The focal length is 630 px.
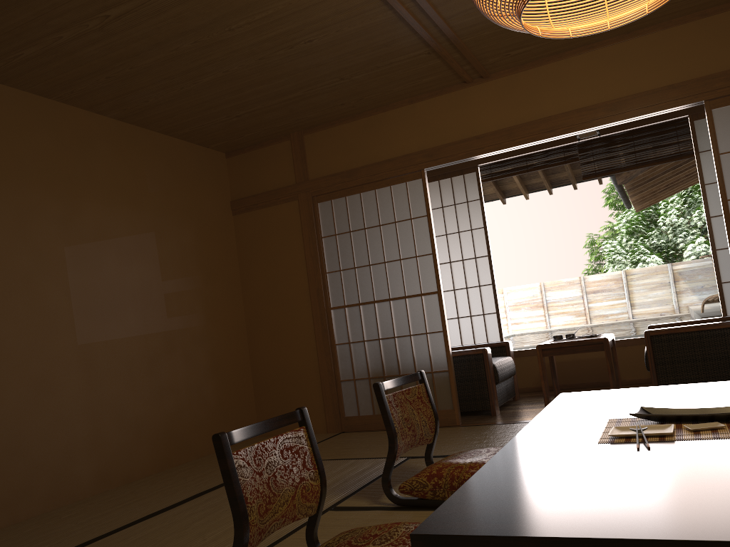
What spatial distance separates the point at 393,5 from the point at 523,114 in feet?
4.89

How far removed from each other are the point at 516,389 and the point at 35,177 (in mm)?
4084

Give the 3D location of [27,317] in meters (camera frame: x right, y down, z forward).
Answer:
(-1.95, 0.18, 3.65)

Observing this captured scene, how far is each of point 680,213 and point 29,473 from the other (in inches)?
626

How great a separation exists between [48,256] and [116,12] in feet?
5.05

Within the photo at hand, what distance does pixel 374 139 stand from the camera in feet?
16.3

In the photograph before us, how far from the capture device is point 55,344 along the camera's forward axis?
3.79 metres

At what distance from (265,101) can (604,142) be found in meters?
3.23

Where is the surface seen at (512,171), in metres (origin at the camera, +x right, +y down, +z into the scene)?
(1.45, -1.14, 6.25)

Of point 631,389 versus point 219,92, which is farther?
point 219,92

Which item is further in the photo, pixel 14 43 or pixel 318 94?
pixel 318 94

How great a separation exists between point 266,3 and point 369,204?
5680 millimetres

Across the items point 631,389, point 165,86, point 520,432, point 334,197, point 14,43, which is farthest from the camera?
point 334,197

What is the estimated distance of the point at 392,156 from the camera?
16.1 feet

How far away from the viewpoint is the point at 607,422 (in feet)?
7.23

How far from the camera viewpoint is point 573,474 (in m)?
1.58

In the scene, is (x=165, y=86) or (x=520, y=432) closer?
(x=520, y=432)

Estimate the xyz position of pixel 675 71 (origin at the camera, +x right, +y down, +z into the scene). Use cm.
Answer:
(199, -137, 404)

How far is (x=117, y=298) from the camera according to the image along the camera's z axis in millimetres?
4262

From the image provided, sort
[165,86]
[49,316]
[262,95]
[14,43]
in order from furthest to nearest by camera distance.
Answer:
[262,95]
[165,86]
[49,316]
[14,43]

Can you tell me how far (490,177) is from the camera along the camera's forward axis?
20.8 ft

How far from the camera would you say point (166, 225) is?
4.79 metres

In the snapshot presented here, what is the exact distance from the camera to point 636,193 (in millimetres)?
8786
